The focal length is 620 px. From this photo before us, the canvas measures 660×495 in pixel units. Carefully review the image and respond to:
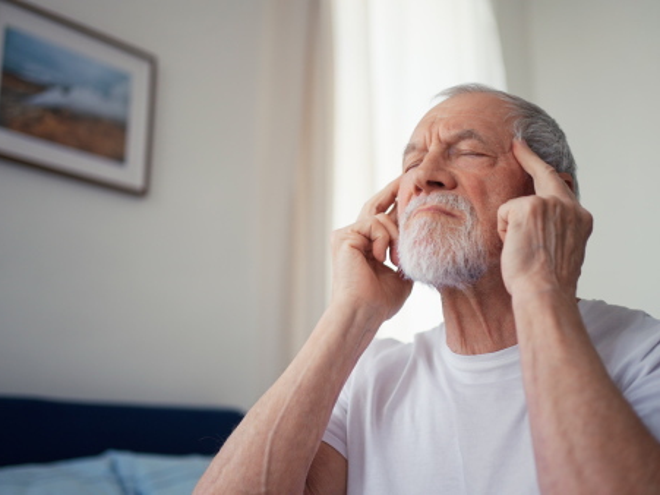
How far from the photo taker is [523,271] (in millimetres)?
844

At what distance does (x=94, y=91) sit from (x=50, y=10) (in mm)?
297

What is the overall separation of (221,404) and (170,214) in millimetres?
740

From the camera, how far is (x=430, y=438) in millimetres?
1009

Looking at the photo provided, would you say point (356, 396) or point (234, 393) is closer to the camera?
point (356, 396)

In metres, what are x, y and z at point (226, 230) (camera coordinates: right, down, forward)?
(-0.41, -0.07, 2.49)

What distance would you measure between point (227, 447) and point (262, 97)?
6.33 feet

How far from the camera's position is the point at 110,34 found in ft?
7.61

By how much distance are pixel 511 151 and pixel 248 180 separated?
5.15ft

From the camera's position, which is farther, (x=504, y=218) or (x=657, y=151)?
(x=657, y=151)

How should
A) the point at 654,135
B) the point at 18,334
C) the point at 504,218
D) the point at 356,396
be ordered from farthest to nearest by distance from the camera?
the point at 654,135 > the point at 18,334 > the point at 356,396 > the point at 504,218

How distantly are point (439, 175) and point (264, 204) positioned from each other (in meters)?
1.45

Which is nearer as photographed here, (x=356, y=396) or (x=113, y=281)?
(x=356, y=396)

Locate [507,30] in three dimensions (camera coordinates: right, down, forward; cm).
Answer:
(80, -98, 278)

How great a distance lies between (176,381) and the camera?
2.25m

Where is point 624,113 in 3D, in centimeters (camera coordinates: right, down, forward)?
(115, -52, 240)

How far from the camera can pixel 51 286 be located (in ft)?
6.65

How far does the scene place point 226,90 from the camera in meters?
2.60

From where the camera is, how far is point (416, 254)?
3.65ft

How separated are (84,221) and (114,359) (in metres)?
0.48

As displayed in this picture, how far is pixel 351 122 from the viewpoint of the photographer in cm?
242

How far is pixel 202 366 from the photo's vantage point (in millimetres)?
2329

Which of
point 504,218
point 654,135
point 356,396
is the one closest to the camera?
point 504,218
